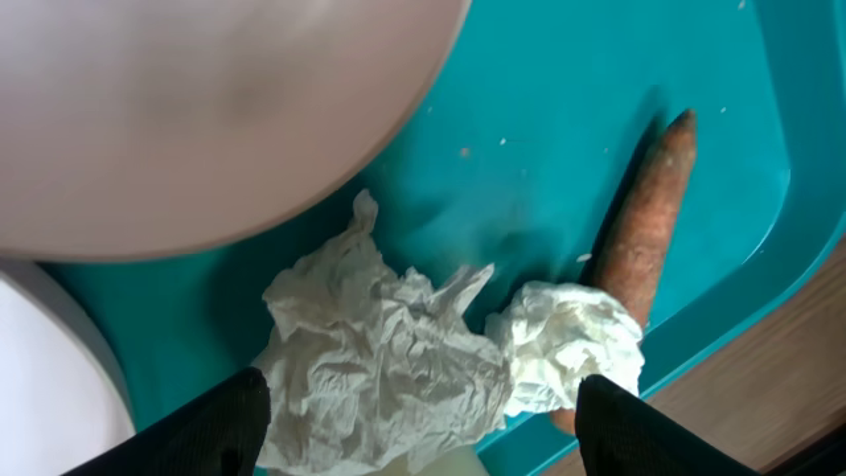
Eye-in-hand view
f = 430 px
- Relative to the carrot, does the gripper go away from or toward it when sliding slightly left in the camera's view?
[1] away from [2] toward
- 1
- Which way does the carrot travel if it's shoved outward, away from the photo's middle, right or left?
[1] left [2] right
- 2
